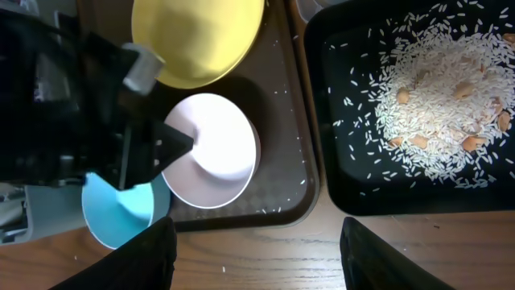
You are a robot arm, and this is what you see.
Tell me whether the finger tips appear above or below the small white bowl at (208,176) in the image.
Below

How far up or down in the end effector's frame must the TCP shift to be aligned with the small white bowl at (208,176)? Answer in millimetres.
Down 97 millimetres

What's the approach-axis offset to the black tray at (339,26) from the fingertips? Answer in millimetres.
207 millimetres

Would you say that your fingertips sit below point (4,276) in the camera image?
No

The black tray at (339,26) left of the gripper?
No

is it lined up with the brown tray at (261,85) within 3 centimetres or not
Yes

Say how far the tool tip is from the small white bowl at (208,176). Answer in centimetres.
23.0 centimetres

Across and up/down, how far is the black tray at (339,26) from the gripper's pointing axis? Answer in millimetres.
Right 81 millimetres, then up 70 millimetres

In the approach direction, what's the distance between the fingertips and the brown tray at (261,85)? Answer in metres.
0.222 metres

